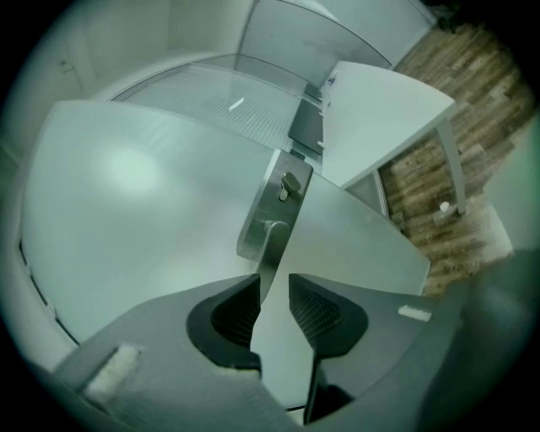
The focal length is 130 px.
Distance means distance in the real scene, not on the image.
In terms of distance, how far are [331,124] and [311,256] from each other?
0.857 meters

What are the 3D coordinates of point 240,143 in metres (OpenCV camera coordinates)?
(-0.150, -0.334, 0.552)

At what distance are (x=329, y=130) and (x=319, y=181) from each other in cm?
43.0

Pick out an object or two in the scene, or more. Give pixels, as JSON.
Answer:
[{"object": "frosted glass door", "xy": [127, 194]}, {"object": "lever handle", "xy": [270, 237]}]

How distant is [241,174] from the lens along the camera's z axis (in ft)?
1.633

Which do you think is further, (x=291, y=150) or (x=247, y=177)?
(x=291, y=150)

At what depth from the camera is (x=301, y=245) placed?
18.87 inches

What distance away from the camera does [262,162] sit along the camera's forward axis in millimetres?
561

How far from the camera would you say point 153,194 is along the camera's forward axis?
0.348 m

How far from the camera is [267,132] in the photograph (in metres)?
0.652

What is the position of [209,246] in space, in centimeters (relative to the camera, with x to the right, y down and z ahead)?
(-19.5, 10.4, 37.1)

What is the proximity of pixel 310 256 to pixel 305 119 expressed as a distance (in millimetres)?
888

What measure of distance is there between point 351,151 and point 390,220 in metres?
0.736

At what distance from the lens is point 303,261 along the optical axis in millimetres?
459

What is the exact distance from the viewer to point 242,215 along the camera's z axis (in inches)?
17.57

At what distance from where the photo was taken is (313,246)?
0.494 m

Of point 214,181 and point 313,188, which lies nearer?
point 214,181

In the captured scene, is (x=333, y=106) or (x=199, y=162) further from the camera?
(x=333, y=106)
